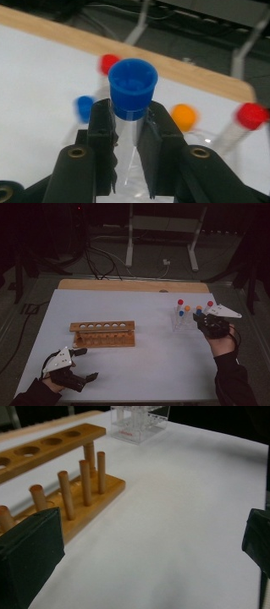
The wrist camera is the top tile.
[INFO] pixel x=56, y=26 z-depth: 48.3 cm
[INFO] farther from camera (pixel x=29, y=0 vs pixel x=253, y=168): Pixel x=29, y=0
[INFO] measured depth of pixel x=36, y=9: 146.5 cm
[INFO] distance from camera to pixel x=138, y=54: 47.1 cm
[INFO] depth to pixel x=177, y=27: 187.6 cm
